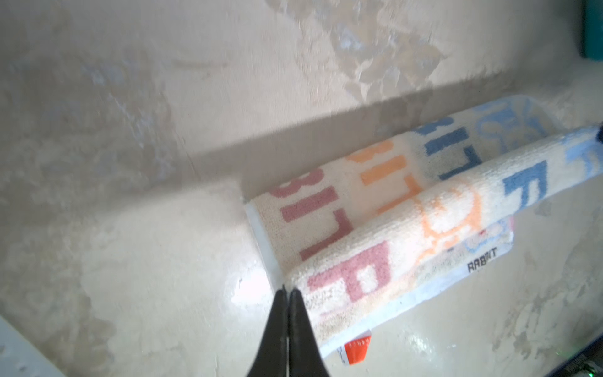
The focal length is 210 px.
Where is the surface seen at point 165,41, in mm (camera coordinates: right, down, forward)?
(-80, -84, 134)

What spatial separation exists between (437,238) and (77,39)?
23.8 centimetres

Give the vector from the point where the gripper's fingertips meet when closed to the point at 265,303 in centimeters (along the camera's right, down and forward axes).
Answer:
(-2.0, 4.3, 8.1)

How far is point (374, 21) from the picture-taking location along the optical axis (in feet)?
0.550

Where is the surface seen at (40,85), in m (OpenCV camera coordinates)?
(-0.144, -0.052, 0.121)

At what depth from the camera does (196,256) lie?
0.156m

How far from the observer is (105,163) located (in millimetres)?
134

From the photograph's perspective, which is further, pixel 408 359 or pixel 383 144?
pixel 408 359

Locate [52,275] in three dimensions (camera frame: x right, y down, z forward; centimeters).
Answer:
(-15.1, 5.6, 13.4)

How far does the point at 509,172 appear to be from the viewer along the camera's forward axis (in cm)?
13.7

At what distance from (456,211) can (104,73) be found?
0.742 ft

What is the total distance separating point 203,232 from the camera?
155 millimetres

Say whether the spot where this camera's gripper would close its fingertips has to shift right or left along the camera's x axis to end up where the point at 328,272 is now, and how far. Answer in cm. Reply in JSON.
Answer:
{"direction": "right", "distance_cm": 1.8}

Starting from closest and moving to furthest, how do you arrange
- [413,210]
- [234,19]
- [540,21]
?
[413,210] < [234,19] < [540,21]

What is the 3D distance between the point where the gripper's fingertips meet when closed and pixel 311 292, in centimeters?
1.1

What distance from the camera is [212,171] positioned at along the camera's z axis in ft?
0.495

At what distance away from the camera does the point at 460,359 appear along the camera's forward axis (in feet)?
0.813

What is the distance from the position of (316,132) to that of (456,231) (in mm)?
111

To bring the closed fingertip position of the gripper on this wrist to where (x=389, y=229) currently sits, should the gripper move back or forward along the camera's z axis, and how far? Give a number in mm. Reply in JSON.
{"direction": "forward", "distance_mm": 18}

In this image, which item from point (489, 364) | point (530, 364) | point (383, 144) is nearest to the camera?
point (383, 144)

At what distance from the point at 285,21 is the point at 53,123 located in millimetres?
158

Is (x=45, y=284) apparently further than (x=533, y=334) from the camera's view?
No

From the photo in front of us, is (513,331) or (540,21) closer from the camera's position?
(540,21)

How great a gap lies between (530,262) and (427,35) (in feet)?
0.936

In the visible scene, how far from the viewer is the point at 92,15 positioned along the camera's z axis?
4.83 inches

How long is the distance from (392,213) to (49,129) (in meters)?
0.205

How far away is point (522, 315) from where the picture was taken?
0.878 feet
